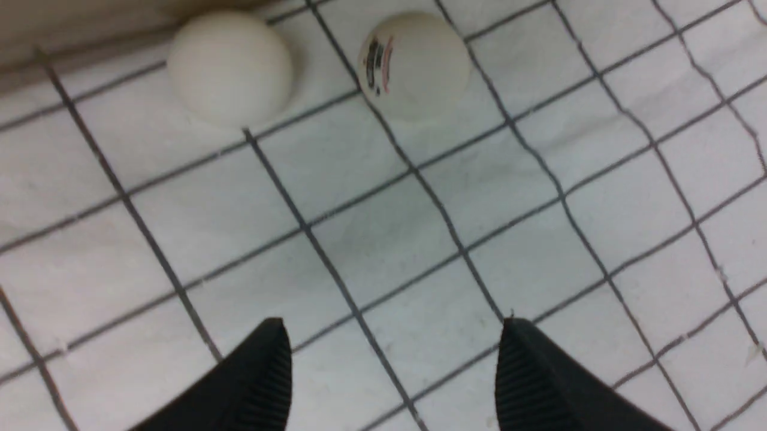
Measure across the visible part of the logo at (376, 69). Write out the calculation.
Physical span ≈ 1.6 cm
Endpoints: (374, 89), (379, 41)
Span in pixels = √((379 - 374)² + (89 - 41)²) = 48 px
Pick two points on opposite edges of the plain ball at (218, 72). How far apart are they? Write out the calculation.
Physical span ≈ 4.1 cm
Endpoints: (169, 88), (289, 51)
Span in pixels = √((289 - 169)² + (88 - 51)²) = 126 px
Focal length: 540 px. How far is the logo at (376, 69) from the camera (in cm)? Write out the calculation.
Depth = focal length · physical span / span in pixels = 540 · 1.6 / 48 = 18.0 cm
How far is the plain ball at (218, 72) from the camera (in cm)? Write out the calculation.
Depth = focal length · physical span / span in pixels = 540 · 4.1 / 126 = 17.6 cm
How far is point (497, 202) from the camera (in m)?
0.215
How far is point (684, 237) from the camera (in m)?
0.232
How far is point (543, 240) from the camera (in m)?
0.218
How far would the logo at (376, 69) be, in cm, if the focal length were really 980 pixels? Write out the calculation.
Depth = focal length · physical span / span in pixels = 980 · 1.6 / 48 = 32.7 cm
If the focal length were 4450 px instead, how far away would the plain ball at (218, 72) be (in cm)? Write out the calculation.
Depth = focal length · physical span / span in pixels = 4450 · 4.1 / 126 = 144.8 cm
